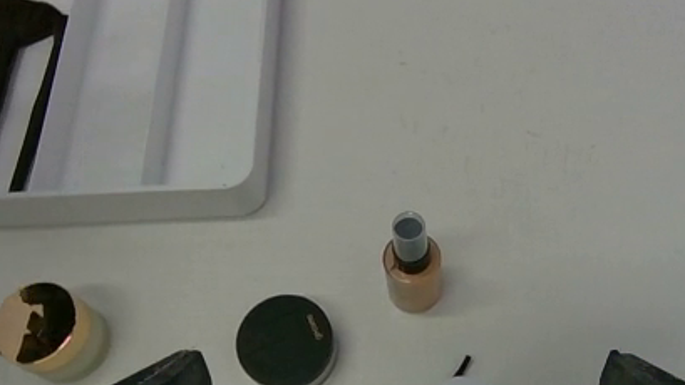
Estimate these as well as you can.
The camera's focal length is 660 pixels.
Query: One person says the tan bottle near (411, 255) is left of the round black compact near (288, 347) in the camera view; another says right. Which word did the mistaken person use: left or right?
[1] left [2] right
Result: 1
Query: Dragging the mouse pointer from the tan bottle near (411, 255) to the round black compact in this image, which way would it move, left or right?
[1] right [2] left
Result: 2
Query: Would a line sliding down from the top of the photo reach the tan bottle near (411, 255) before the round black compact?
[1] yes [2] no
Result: 1
